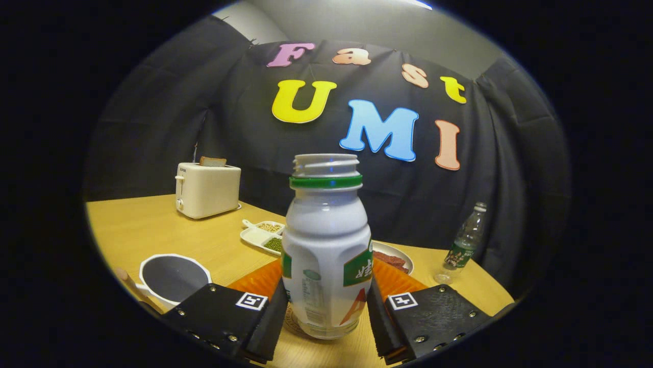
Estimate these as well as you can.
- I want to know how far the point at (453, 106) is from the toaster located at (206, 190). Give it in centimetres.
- About 112.7 centimetres, straight-line.
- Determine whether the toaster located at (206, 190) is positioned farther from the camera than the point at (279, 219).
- no
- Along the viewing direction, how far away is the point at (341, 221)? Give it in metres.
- The point at (341, 221) sits about 0.077 metres away.
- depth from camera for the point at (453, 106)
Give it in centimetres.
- It's roughly 57.4 centimetres from the lens.
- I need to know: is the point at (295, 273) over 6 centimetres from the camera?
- yes
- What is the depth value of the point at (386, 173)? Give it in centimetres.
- I'd estimate 65.3 centimetres.
